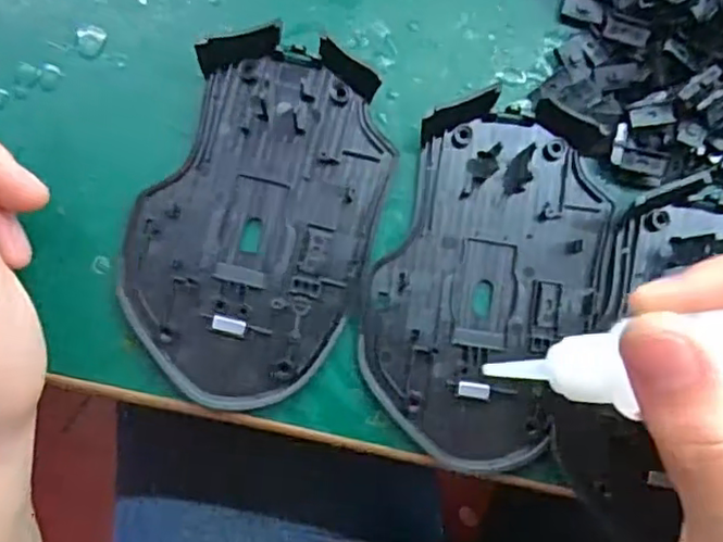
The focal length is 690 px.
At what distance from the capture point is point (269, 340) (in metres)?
0.218

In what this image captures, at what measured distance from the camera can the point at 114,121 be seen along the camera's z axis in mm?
220

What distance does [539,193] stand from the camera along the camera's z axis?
22.7cm

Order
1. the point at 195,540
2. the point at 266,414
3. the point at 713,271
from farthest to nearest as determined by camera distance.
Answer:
the point at 195,540, the point at 266,414, the point at 713,271

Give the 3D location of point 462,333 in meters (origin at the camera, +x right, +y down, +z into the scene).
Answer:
(0.032, 0.020, 0.221)

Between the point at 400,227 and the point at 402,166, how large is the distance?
0.020 meters

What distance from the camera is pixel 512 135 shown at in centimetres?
22.6

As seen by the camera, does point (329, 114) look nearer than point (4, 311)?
No

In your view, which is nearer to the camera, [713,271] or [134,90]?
[713,271]

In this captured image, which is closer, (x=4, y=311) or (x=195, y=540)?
(x=4, y=311)

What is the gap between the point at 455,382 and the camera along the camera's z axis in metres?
0.220

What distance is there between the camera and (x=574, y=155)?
0.749 feet

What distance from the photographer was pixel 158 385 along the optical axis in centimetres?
21.5

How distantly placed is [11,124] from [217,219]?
0.233ft

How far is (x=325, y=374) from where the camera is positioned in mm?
219

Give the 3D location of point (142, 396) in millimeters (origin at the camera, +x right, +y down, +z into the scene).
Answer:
(-69, 40, 215)

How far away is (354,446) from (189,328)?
65mm

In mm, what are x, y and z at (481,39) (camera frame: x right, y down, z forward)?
(40, -77, 231)

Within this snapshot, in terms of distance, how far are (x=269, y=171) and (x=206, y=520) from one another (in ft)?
0.743

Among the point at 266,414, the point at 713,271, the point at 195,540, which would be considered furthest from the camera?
the point at 195,540

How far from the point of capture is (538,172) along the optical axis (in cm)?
22.7

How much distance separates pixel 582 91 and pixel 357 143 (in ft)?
0.249
